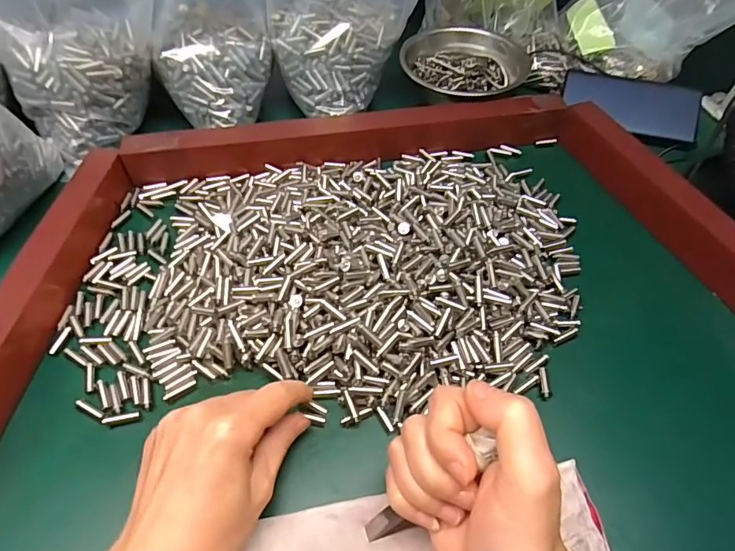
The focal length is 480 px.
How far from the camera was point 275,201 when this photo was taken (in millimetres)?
391

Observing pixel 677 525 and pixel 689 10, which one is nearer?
pixel 677 525

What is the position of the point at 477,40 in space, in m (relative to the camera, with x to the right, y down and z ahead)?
(0.112, -0.241, 0.490)

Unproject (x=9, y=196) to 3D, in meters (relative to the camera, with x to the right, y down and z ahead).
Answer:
(-0.274, -0.061, 0.367)

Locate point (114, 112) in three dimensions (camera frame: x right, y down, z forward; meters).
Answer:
(-0.228, -0.148, 0.432)

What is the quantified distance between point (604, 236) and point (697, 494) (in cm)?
23.4

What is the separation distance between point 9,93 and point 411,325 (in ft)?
1.36

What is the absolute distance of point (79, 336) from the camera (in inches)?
12.93

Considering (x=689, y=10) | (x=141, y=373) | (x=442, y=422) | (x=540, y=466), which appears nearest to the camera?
(x=540, y=466)

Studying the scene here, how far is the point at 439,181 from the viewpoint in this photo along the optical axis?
1.317 ft

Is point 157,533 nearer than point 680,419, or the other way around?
point 157,533

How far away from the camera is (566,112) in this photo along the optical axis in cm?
44.2

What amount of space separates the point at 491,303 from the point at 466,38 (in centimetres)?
31.0

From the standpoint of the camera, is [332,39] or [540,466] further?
[332,39]

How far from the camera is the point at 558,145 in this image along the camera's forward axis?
0.47 m

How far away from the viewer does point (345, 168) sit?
426 mm

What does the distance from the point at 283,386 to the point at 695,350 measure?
1.082 feet

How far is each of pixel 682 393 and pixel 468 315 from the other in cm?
22.3

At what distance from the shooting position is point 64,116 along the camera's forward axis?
42.0 cm

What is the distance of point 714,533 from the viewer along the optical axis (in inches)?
15.81

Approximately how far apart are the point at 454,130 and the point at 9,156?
1.186 feet

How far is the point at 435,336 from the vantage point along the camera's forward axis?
12.13 inches

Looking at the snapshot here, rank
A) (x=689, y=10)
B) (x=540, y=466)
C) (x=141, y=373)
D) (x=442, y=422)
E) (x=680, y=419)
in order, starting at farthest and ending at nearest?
(x=689, y=10) → (x=680, y=419) → (x=141, y=373) → (x=442, y=422) → (x=540, y=466)
